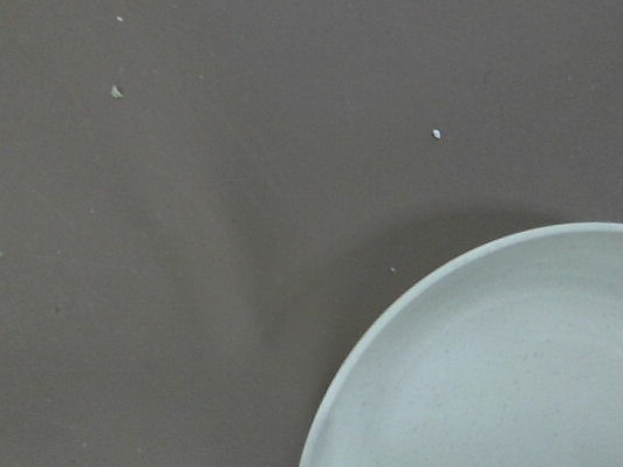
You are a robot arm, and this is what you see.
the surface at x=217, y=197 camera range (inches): 7.6
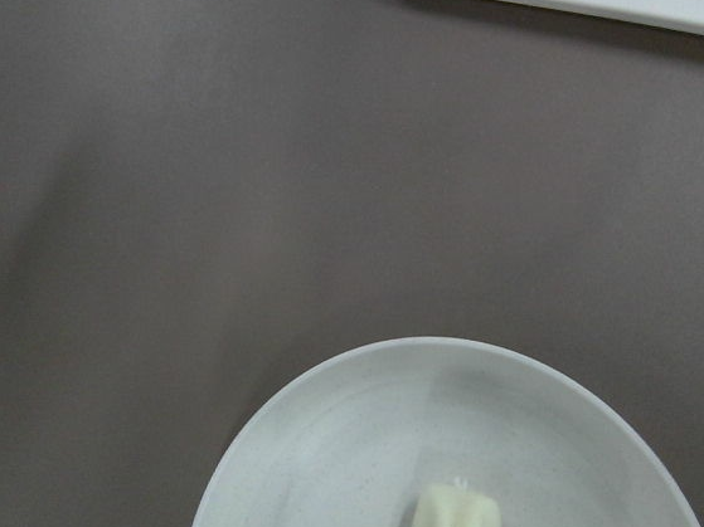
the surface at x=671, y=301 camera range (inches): 9.5
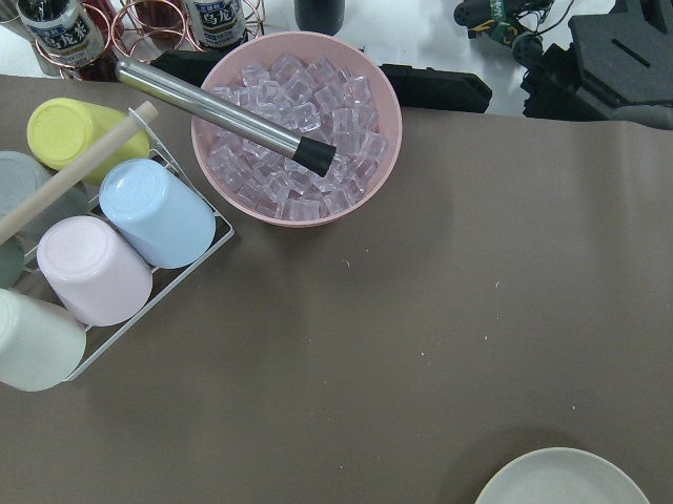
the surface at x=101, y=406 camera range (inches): 19.3
